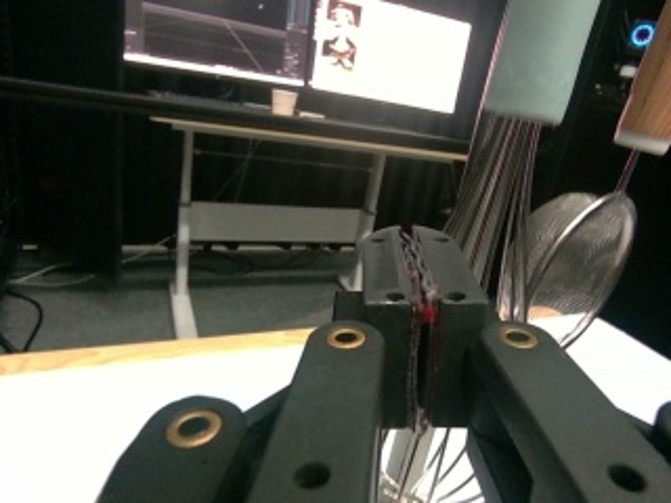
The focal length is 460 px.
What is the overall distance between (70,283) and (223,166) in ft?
2.400

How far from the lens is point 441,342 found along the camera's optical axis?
0.079 m

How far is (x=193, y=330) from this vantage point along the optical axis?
5.152 ft

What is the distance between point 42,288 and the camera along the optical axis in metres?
1.738

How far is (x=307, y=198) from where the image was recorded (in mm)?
2062

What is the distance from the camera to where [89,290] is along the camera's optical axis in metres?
1.767

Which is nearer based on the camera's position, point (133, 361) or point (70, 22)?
point (133, 361)

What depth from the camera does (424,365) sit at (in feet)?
0.276

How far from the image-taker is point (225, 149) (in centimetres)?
185.3

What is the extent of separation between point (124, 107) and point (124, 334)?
862 mm

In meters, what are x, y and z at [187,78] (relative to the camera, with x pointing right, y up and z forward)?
(-0.491, 0.578, 1.549)

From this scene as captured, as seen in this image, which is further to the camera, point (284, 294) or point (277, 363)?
point (284, 294)

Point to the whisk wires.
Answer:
(489, 198)

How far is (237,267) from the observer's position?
2.135 m

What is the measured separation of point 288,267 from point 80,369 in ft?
5.992

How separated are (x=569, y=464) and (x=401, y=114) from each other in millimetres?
1918

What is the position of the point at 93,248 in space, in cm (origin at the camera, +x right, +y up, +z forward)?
(-84.7, 1.1, 164.7)

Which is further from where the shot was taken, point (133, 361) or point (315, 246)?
point (315, 246)
